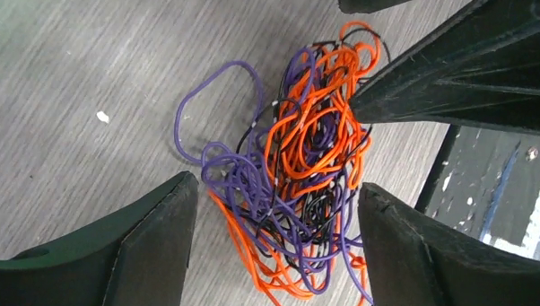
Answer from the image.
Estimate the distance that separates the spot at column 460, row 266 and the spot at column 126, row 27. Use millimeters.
Roughly 168 mm.
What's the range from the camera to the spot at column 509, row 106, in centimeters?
About 13.6 cm.
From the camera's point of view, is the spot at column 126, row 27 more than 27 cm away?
no
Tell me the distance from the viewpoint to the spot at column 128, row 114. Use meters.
It's roughly 0.179 m from the lens.
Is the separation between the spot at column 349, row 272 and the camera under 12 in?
yes
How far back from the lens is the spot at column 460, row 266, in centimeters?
That's 6.3 cm.
